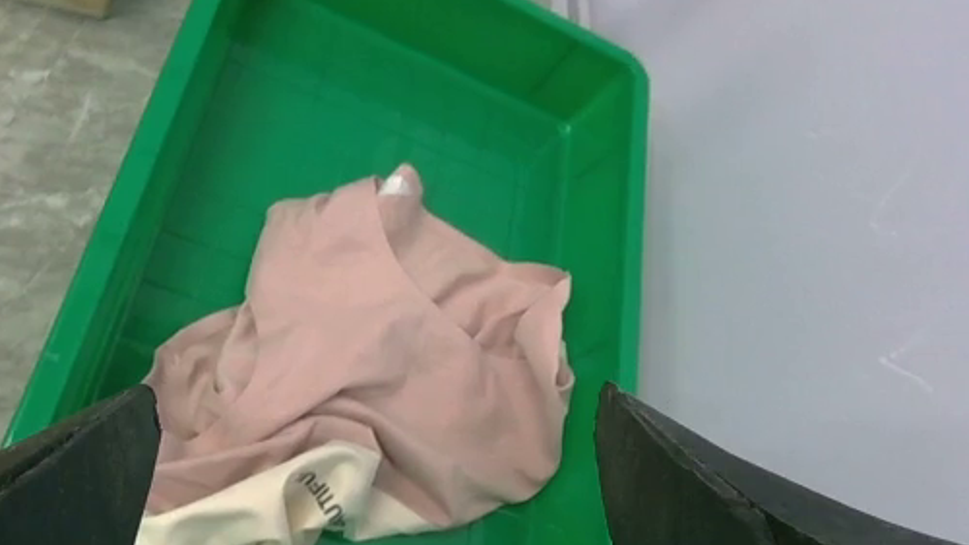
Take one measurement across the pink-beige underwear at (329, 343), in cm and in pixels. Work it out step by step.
Actual size ~ 16.4 cm
Opposite edges: (285, 200), (388, 533)
Apparent size = sqrt((388 - 285)**2 + (533 - 200)**2) = 349 px
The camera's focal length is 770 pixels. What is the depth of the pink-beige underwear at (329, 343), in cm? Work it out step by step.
Distance = focal length * actual size / apparent size = 770 * 16.4 / 349 = 36.2 cm
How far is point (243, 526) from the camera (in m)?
0.282
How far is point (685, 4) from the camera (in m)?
0.500
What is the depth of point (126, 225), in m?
0.284
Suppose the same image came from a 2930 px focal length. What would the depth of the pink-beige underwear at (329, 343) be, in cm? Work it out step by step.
Distance = focal length * actual size / apparent size = 2930 * 16.4 / 349 = 137.7 cm
